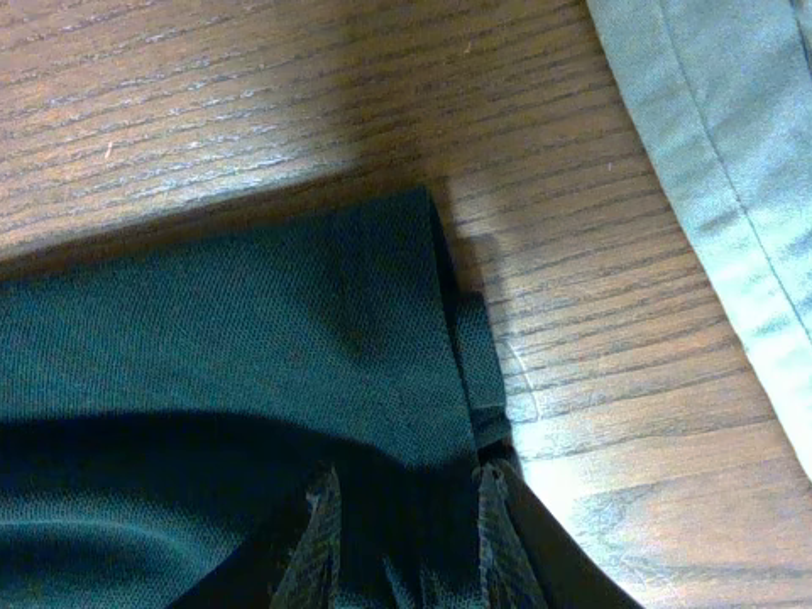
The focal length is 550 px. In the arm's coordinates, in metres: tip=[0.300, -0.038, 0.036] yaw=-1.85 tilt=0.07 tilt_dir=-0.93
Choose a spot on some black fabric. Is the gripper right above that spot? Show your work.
Black fabric: pixel (120, 398)
Spot straight below the gripper: (404, 397)
Offset right in the image ≈ -0.069 m
Offset up in the image ≈ -0.003 m
Image right, in the arm's axes = (cos(yaw), sin(yaw)) = (cos(-1.85), sin(-1.85)) = (-0.276, -0.961)
Image up, in the arm's axes = (-sin(yaw), cos(yaw)) = (0.961, -0.276)
Move = offset right × image right + offset up × image up = -0.069 × (-0.276, -0.961) + (-0.003) × (0.961, -0.276) = (0.016, 0.067) m
Target = tip + move = (0.300, -0.038) + (0.016, 0.067) = (0.316, 0.029) m
Length of the move = √(0.016² + 0.067²) = 0.069 m
Lined up (within 0.02 m)? 0.069 ≥ 0.02, so no
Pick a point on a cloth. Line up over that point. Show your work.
Cloth: pixel (772, 87)
Spot straight below the gripper: (404, 397)
Offset right in the image ≈ 0.074 m
Offset up in the image ≈ 0.068 m
Image right, in the arm's axes = (cos(yaw), sin(yaw)) = (cos(-1.85), sin(-1.85)) = (-0.276, -0.961)
Image up, in the arm's axes = (-sin(yaw), cos(yaw)) = (0.961, -0.276)
Move = offset right × image right + offset up × image up = 0.074 × (-0.276, -0.961) + 0.068 × (0.961, -0.276) = (0.045, -0.090) m
Target = tip + move = (0.300, -0.038) + (0.045, -0.090) = (0.345, -0.128) m
Length of the move = √(0.045² + (-0.090)²) = 0.101 m
Lined up already (within 0.02 m)? 0.101 ≥ 0.02, so no
